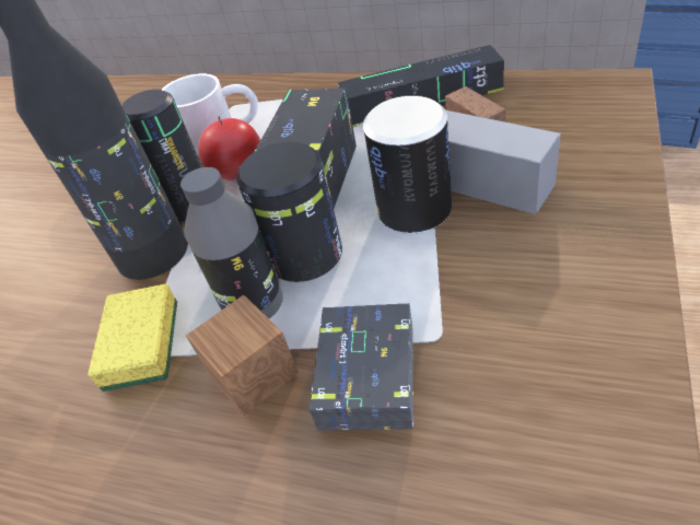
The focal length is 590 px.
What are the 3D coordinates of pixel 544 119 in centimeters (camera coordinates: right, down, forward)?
(22.0, -16.2, 66.7)

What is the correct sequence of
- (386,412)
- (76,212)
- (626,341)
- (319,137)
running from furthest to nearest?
(76,212), (319,137), (626,341), (386,412)

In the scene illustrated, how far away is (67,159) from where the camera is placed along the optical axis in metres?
0.48

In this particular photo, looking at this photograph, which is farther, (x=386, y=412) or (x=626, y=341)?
(x=626, y=341)

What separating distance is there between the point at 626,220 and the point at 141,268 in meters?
0.46

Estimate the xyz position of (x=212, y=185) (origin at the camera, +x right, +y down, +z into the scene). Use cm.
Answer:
(-10.1, -5.7, 43.1)

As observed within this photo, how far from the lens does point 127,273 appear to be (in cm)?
58.3

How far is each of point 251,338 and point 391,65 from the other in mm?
762

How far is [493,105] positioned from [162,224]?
0.36 metres

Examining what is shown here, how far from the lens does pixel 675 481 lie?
37.2 cm

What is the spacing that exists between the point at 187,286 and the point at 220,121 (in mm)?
190

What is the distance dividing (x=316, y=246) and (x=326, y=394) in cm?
14.6

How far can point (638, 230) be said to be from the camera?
0.53 metres

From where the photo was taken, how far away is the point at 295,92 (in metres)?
0.64

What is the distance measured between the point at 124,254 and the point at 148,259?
0.073 ft

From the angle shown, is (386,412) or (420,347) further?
(420,347)

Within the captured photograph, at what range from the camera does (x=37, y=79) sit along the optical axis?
0.44 meters

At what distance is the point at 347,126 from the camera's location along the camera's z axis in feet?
2.12

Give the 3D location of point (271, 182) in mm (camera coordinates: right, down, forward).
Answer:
(-64, -65, 477)

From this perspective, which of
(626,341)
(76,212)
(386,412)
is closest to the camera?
(386,412)

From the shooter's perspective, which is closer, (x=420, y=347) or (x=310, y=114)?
(x=420, y=347)

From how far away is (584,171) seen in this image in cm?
59.4

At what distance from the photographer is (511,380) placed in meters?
0.44
